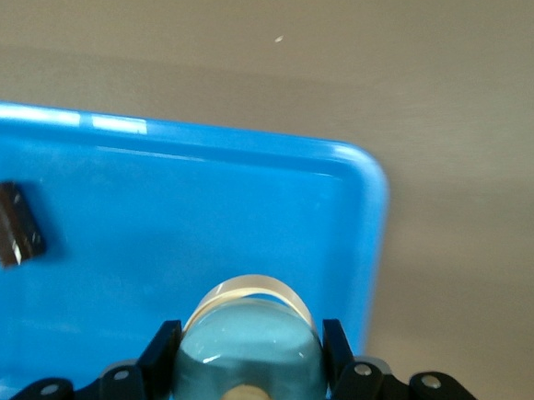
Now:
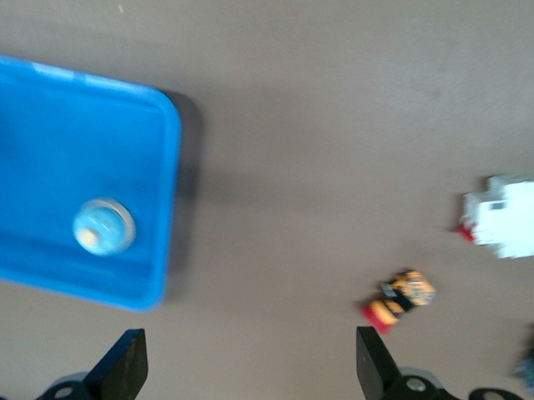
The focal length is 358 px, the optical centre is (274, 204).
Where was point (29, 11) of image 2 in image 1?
[140, 52]
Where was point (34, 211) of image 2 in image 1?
[123, 340]
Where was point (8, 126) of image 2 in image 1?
[93, 216]
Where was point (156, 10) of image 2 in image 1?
[330, 39]
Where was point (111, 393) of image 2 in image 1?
on the gripper
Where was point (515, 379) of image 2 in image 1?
out of view
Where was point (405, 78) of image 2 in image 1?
out of view
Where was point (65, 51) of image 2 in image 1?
[190, 102]
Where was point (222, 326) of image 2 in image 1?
out of view
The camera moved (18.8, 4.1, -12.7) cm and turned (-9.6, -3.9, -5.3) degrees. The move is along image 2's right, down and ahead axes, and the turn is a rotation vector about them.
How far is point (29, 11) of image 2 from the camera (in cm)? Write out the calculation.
Match in image 1: (140, 52)
Lens distortion: small
With the camera's turn undone = (140, 52) rotated by (9.6, 3.9, 5.3) degrees = (174, -32)
Shift in x = 174 - 29 = 145 px
Pixels from centre = 174 - 274 = -100 px
Depth = (focal length * move right - pixels from centre * move ahead) / shift = (358 * 18.8 - (-100) * (-12.7)) / 145 = (6730.4 - 1270) / 145 = 5460.4 / 145 = 37.7 cm
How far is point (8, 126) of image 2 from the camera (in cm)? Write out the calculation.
Match in image 1: (93, 216)
Lens distortion: small
With the camera's turn undone = (93, 216) rotated by (9.6, 3.9, 5.3) degrees = (123, 141)
Shift in x = 123 - 8 = 115 px
Pixels from centre = 123 - 274 = -151 px
Depth = (focal length * move right - pixels from centre * move ahead) / shift = (358 * 18.8 - (-151) * (-12.7)) / 115 = (6730.4 - 1917.7) / 115 = 4812.7 / 115 = 41.8 cm
